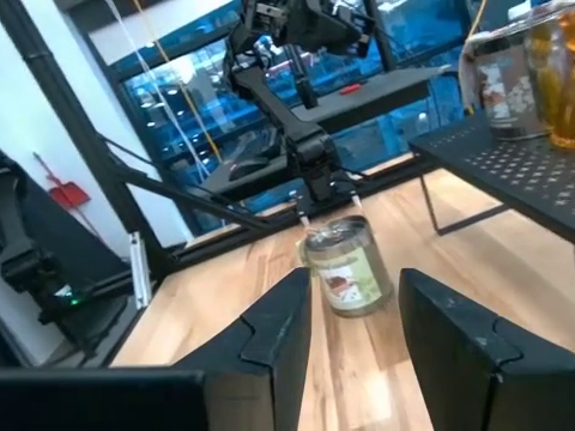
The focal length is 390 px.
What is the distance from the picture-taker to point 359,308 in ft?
1.350

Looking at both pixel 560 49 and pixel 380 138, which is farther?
pixel 380 138

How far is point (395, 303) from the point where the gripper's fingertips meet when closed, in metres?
0.326

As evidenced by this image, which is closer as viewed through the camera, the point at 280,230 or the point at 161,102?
the point at 280,230

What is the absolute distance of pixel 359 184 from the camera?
0.774m

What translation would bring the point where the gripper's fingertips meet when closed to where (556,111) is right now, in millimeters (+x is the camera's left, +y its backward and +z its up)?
(-186, -173, 99)

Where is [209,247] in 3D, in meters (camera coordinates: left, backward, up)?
(0.157, -0.807, -0.065)

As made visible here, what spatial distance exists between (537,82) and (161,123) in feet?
11.784

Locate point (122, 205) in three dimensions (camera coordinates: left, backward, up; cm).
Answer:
(30.7, -76.2, 1.9)

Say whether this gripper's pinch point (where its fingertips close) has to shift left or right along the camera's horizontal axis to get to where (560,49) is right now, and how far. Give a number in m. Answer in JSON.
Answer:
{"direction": "right", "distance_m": 0.180}

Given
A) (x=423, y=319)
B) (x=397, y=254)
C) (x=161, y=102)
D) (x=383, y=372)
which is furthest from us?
(x=161, y=102)

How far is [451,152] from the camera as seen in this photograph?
1.166ft

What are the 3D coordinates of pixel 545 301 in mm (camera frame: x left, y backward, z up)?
(-225, -317, -75)

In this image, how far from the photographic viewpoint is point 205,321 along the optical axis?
560 mm

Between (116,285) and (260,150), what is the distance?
0.546m

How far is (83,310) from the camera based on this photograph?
840 millimetres

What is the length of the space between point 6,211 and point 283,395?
0.902 m

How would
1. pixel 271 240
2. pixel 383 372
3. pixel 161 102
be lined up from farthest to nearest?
pixel 161 102 → pixel 271 240 → pixel 383 372

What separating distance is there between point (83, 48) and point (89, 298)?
10.037 feet

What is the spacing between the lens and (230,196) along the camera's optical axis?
1.093m

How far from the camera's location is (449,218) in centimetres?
53.0

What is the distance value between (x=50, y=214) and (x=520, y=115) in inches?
102.40

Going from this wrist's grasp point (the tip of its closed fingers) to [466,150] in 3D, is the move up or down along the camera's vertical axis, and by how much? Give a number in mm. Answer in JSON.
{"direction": "up", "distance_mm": 79}

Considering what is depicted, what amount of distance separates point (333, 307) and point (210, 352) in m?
0.386

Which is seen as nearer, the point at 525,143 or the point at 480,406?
the point at 480,406

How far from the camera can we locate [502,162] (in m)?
0.286

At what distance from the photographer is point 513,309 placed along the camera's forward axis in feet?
1.069
